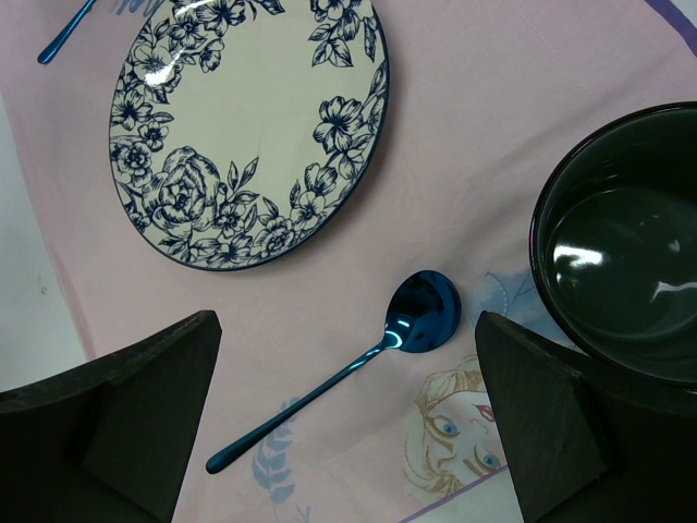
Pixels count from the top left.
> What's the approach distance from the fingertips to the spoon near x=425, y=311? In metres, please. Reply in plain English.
Only counting the approach direction, the spoon near x=425, y=311 is forward of the fingertip plane by 0.042 m.
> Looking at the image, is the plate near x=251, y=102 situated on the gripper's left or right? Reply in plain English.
With respect to the fingers, the plate near x=251, y=102 is located on the left.
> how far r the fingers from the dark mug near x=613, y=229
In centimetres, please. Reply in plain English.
Right now, the dark mug near x=613, y=229 is 14.7 cm from the gripper tips.
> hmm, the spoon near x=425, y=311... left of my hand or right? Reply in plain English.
In the photo, the spoon near x=425, y=311 is found to the right of the gripper.
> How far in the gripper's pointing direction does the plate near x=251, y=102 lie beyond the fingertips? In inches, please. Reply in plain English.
Along the gripper's pointing direction, the plate near x=251, y=102 lies ahead of the fingertips by 7.5 in.
